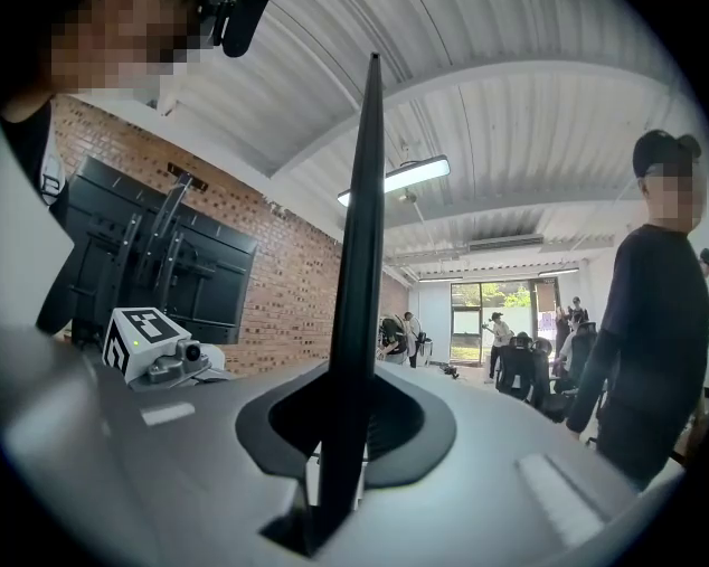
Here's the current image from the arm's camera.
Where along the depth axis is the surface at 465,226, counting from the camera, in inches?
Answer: Approx. 92 in
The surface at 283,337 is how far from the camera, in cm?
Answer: Approx. 171 cm
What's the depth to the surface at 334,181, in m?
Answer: Approx. 1.85 m
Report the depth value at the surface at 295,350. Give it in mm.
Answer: Approx. 1825 mm
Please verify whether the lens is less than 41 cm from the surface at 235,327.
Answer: No
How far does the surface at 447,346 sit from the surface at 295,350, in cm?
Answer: Approx. 387 cm
